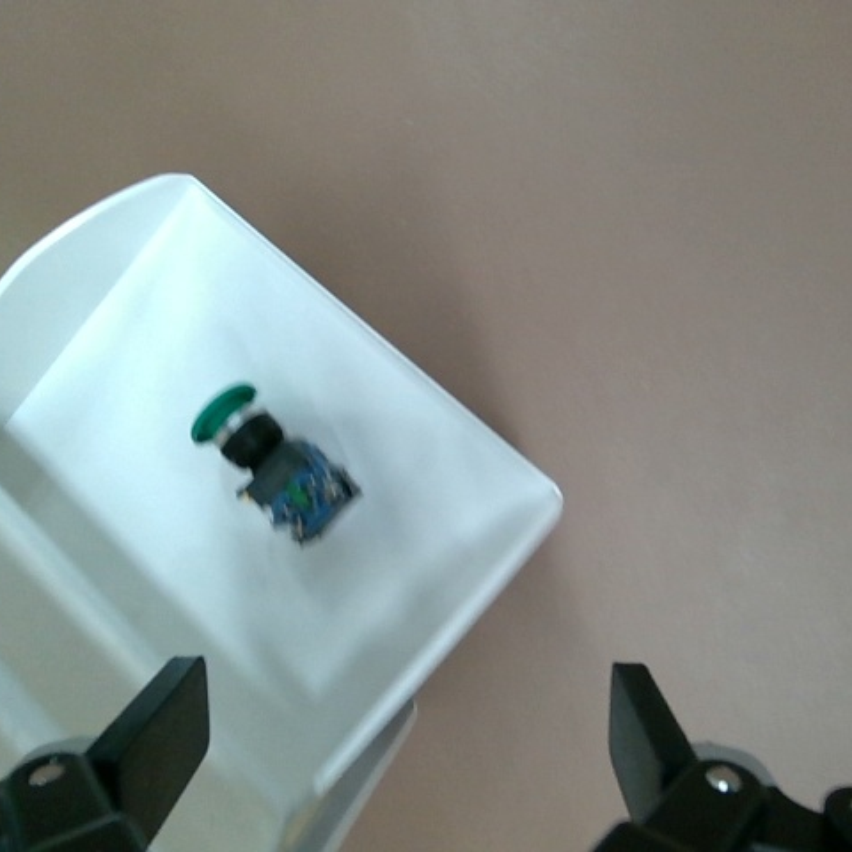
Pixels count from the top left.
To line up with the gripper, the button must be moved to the right in this image.
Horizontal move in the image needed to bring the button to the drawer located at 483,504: right.
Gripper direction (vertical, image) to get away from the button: down.
